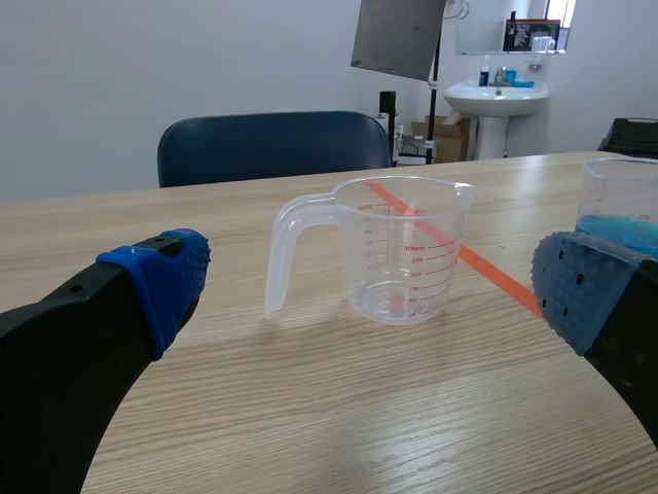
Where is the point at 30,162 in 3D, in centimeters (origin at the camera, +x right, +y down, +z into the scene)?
(-99.9, -30.5, 132.2)

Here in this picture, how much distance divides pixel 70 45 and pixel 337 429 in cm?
150.4

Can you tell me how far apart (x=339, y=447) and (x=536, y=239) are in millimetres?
323

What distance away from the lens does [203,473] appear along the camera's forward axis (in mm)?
184

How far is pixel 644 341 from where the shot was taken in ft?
0.251

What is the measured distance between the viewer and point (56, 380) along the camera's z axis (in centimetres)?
6.6

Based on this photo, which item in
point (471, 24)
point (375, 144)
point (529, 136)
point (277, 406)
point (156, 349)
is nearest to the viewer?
point (156, 349)

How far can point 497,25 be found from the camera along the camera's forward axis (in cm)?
222.9

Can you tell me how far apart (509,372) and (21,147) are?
1.589 m

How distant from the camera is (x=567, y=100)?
7.797 ft

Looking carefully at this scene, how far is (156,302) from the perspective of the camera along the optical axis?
92 millimetres

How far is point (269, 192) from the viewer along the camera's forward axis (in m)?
0.570

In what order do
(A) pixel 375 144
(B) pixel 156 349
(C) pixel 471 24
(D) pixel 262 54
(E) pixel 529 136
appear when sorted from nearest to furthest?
(B) pixel 156 349 → (A) pixel 375 144 → (D) pixel 262 54 → (C) pixel 471 24 → (E) pixel 529 136

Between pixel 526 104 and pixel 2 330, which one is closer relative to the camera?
pixel 2 330

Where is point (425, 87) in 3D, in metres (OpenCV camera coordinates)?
(0.508, -0.913, 2.210)

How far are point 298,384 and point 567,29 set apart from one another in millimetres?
2740

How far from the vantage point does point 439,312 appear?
300 millimetres

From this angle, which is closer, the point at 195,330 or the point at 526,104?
the point at 195,330

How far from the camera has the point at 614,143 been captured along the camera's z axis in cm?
224.4

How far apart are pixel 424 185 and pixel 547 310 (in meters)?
0.208

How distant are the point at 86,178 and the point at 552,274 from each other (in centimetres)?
162.2

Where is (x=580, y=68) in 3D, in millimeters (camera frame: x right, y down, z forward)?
(1425, -1070, 2300)

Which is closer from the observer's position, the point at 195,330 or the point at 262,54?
the point at 195,330
